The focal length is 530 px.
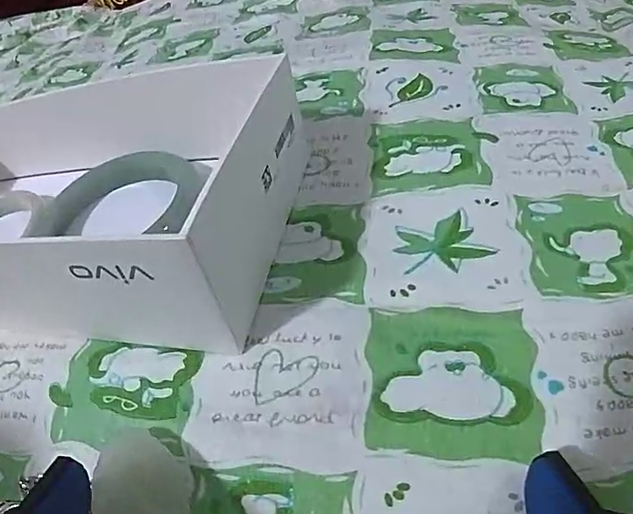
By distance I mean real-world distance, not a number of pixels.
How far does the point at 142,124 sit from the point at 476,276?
14.4 centimetres

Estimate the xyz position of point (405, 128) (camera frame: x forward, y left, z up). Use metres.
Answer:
(0.204, -0.035, 0.052)

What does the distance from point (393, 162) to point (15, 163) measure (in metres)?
0.187

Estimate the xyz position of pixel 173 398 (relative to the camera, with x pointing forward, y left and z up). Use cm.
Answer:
(13.5, 3.9, -3.8)

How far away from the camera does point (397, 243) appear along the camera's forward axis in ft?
0.530

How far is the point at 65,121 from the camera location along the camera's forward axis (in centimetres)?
20.9

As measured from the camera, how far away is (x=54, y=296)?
14.0 centimetres

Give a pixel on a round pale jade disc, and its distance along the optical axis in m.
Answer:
[145,505], 0.102 m

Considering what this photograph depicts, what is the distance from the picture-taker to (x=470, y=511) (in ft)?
0.334

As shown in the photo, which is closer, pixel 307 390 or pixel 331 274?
pixel 307 390

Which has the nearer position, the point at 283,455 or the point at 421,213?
the point at 283,455

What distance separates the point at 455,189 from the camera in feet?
0.569

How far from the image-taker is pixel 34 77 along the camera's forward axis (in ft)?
1.152

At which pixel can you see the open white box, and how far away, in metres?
(72,271), 0.129 metres

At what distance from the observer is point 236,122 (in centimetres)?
19.7

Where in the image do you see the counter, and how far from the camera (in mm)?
(447, 356), 131 mm

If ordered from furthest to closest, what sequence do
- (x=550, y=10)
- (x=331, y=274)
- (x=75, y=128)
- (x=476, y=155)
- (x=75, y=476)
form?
1. (x=550, y=10)
2. (x=75, y=128)
3. (x=476, y=155)
4. (x=331, y=274)
5. (x=75, y=476)

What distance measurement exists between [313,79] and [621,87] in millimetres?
148

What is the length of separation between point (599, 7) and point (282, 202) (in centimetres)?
27.8

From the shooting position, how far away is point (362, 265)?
0.158 m
